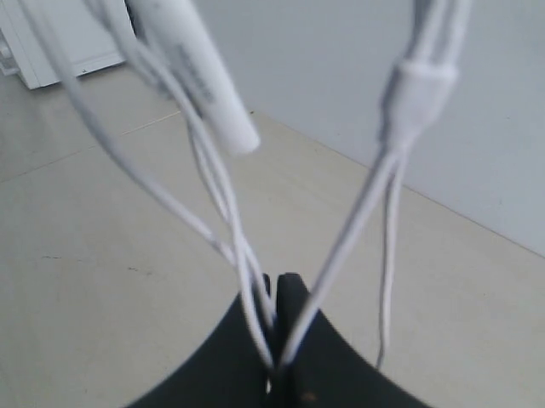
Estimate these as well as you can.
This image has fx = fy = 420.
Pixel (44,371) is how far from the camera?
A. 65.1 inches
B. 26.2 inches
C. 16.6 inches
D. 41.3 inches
C. 16.6 inches
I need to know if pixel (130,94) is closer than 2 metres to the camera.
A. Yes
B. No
A. Yes
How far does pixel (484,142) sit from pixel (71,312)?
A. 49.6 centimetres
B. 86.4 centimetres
A. 49.6 centimetres
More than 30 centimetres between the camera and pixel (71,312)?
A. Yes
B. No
A. Yes
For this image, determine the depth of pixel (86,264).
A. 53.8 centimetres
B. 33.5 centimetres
A. 53.8 centimetres
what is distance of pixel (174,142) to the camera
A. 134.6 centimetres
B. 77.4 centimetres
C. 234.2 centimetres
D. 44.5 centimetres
B. 77.4 centimetres
